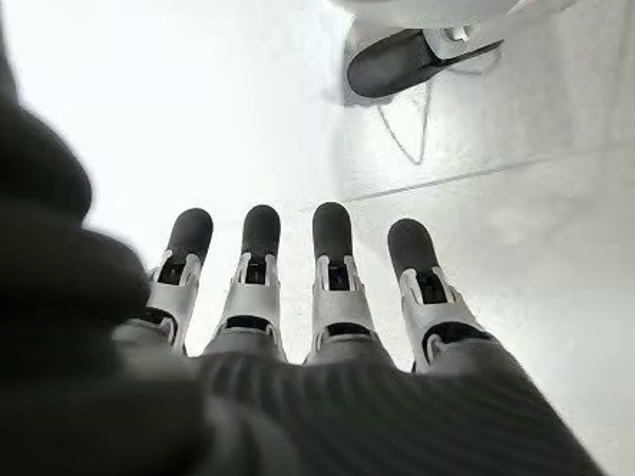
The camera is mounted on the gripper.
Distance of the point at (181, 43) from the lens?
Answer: 536 millimeters
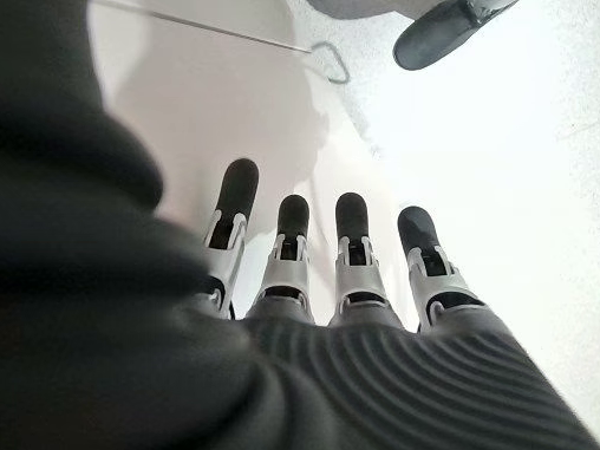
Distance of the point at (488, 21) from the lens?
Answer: 456 millimeters
